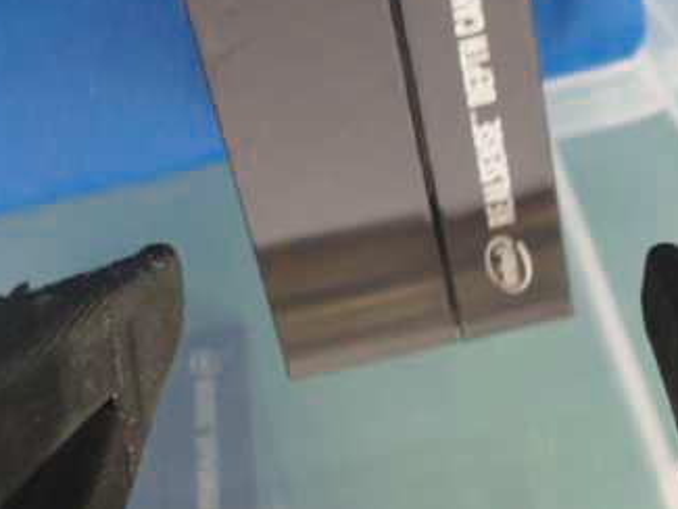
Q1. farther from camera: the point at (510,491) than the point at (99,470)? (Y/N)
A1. Y.

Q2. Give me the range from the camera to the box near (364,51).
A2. Roughly 8.1 inches.

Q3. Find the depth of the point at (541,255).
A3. Roughly 9.0 inches.

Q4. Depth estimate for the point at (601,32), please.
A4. Roughly 11.9 inches.

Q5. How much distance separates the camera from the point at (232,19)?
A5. Roughly 7.9 inches.

